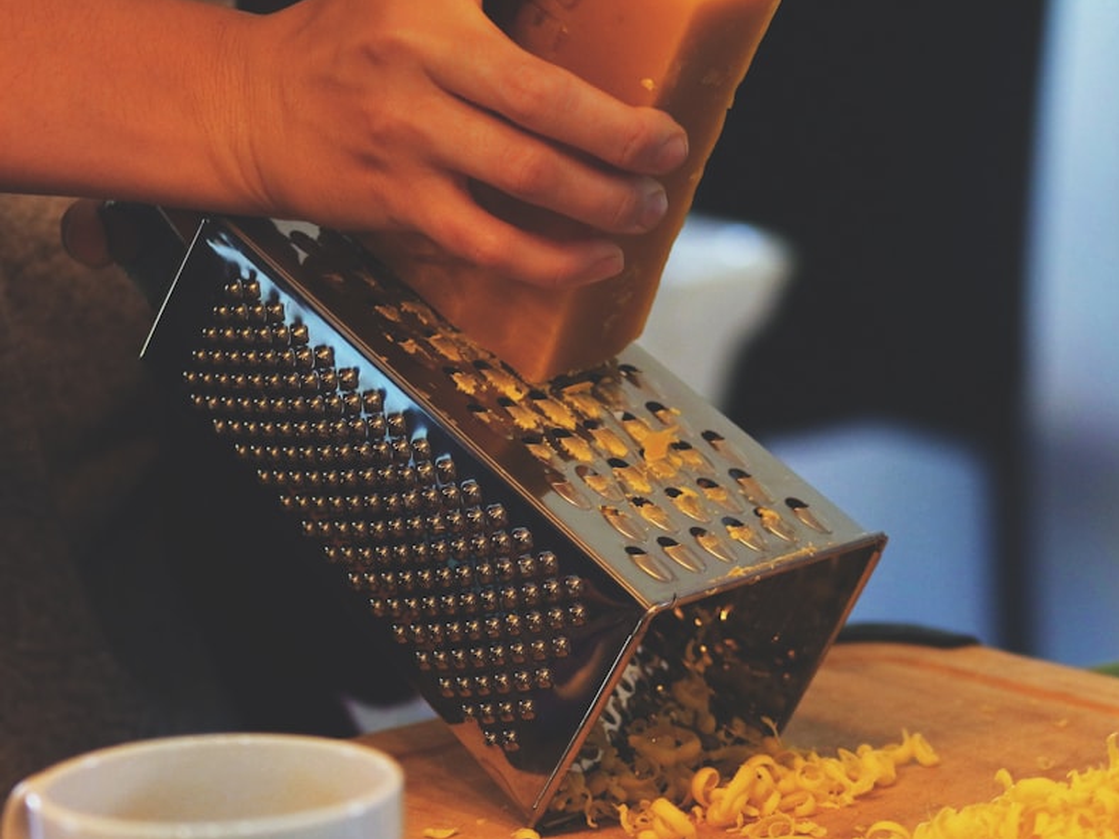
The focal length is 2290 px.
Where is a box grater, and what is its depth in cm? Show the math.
Pixel: (501, 500)
Edge pixels: (109, 211), (802, 688)
Size in pixels = √((802 - 109)² + (688 - 211)²) = 841 px
Real size ≈ 23.5 cm
Distance = focal length · real size / size in pixels = 2290 · 23.5 / 841 = 64.0 cm
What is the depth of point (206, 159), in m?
0.64
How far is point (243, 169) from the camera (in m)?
0.63
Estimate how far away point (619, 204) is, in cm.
60.0
